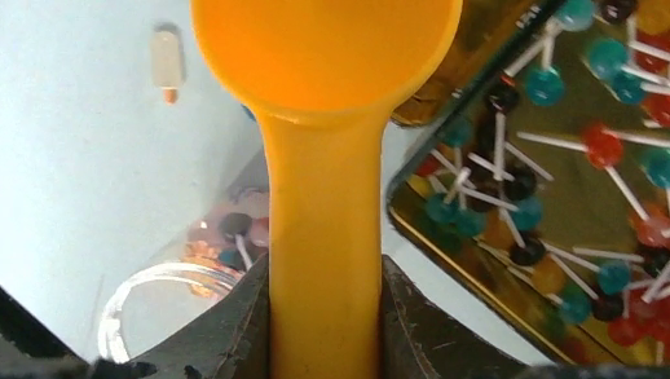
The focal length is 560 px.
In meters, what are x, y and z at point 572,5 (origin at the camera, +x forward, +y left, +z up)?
(0.215, -0.091, 0.070)

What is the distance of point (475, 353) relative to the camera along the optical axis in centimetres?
8.1

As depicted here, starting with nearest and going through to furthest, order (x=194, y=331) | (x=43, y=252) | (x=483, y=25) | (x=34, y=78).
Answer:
(x=194, y=331)
(x=483, y=25)
(x=34, y=78)
(x=43, y=252)

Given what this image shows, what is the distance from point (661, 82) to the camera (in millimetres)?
209

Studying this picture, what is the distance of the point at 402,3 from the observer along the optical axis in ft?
0.336

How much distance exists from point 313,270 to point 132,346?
300mm

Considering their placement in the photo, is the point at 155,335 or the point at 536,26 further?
the point at 155,335

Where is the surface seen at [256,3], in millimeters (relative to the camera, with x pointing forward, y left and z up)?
(104, 15, 35)

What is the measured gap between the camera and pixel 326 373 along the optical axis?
10.5cm

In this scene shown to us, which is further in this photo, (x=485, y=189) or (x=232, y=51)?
(x=485, y=189)

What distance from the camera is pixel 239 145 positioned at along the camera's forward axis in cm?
29.0

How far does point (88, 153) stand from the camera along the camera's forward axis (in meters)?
0.315

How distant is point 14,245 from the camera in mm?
356

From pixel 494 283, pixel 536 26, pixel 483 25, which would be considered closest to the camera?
pixel 536 26

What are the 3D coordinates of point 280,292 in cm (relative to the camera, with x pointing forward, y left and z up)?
(10.7, 1.1, -2.0)

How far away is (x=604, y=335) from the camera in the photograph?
0.260 metres

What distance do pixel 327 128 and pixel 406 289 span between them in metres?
0.037

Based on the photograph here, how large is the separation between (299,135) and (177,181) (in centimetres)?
21.8

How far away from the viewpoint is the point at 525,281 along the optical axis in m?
0.263

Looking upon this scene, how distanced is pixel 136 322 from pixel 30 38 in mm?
180

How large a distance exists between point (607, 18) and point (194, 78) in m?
0.188

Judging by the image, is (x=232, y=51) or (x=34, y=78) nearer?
(x=232, y=51)
